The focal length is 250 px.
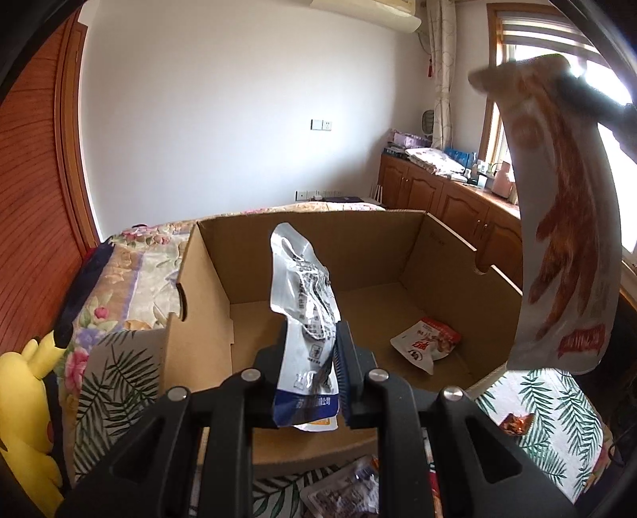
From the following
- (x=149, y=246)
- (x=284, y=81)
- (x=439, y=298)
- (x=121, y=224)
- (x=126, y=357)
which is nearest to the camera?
(x=126, y=357)

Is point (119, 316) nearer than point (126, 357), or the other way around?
point (126, 357)

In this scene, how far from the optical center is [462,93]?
1.323m

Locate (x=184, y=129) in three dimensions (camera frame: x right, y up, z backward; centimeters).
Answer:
(-93.2, 95.3, -135.2)

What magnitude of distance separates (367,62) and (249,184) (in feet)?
4.626

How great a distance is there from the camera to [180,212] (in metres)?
1.693

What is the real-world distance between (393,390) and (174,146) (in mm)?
1904

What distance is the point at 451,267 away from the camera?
0.919ft

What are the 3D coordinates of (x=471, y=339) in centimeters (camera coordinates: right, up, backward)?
(18.9, -9.1, -24.6)

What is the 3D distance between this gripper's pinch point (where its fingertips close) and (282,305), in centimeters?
4.1

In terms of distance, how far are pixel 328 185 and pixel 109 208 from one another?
1879 mm

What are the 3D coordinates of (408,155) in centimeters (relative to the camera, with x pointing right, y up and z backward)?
(70.9, 85.0, -167.3)

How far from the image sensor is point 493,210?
1072 mm

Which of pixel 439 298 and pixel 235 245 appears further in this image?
pixel 439 298

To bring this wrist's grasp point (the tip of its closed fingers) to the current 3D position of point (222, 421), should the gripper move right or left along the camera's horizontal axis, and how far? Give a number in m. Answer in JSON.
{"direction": "left", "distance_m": 0.026}

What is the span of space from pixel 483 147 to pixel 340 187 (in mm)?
1268

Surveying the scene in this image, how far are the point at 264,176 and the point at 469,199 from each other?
1466 millimetres

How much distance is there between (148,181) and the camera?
1.446 m

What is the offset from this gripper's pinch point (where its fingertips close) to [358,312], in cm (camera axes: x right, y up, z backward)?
(5.6, -3.0, -19.2)

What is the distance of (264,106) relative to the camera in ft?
4.802

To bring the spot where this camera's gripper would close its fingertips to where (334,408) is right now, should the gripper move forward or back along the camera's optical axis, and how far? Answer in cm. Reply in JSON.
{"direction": "back", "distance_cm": 3.0}

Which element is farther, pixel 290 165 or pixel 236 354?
pixel 290 165

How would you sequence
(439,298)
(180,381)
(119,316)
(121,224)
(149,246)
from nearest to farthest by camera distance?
(180,381) < (439,298) < (119,316) < (149,246) < (121,224)

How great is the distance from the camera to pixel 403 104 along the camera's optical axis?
173.5 cm

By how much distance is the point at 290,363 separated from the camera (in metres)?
0.084

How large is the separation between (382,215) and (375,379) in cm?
25.9

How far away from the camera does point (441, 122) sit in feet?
4.914
